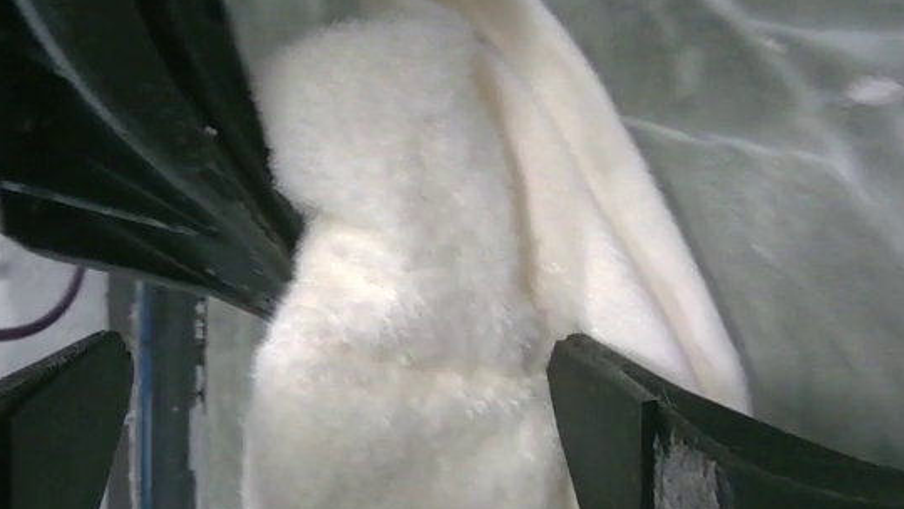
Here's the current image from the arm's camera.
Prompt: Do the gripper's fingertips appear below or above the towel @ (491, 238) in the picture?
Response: below

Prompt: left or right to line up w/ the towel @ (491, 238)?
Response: right

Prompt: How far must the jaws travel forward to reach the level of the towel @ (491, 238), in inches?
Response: approx. 0.5 in

